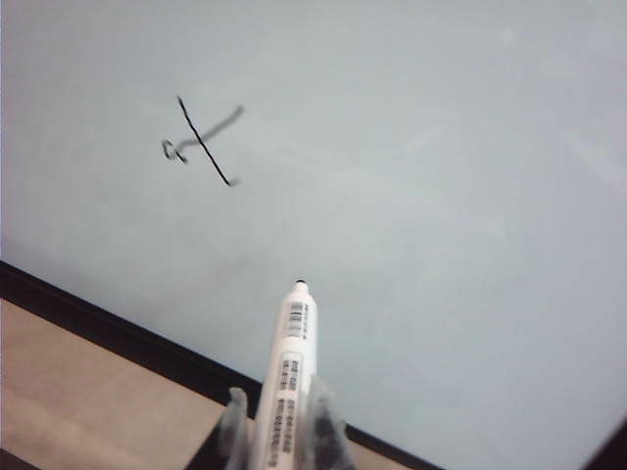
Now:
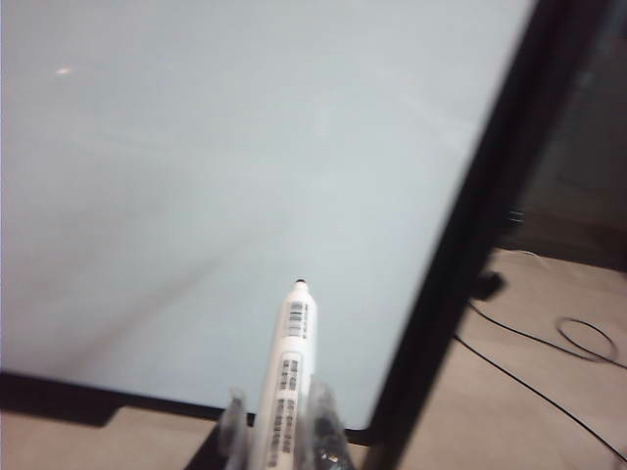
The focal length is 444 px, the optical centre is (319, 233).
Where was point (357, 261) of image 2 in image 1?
[589, 338]
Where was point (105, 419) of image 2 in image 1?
hidden
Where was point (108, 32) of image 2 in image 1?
[386, 78]
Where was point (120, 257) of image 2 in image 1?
[338, 284]
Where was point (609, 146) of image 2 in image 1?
out of view
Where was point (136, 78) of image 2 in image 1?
[402, 123]
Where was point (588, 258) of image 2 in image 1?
out of view
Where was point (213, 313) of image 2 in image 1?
[412, 357]
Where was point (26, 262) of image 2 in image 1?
[252, 273]
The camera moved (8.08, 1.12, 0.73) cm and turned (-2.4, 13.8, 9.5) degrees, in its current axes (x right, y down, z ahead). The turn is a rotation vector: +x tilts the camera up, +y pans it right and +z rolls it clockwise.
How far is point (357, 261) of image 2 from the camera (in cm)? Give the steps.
Match in image 1: (589, 338)
Lens distortion: small
With the camera's turn undone = (589, 338) rotated by (2.4, -13.8, -9.5) degrees = (468, 276)
Parallax in x = 468 − 357 = 111 px
Pixels from centre = 468 − 319 = 149 px
Depth = (focal length × move right − pixels from centre × move ahead) ÷ parallax = (444 × 8.08 − 149 × 0.73) ÷ 111 = (3587.52 − 108.77) ÷ 111 = 3478.75 ÷ 111 = 31.3 cm
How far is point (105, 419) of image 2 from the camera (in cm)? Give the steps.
Match in image 1: hidden, so can't triangulate
Depth ≈ 37.2 cm
